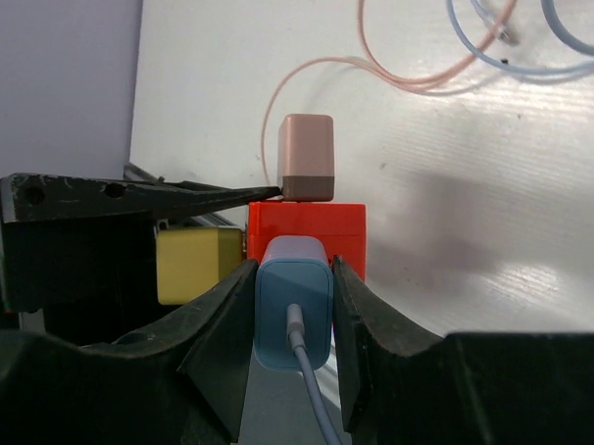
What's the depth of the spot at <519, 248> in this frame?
22.6 centimeters
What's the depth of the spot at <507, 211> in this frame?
23.0 centimeters
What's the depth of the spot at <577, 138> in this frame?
20.2 centimeters
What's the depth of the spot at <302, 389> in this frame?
37.2 centimeters
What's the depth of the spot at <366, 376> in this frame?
6.6 centimeters
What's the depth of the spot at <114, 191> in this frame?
19.0 centimeters
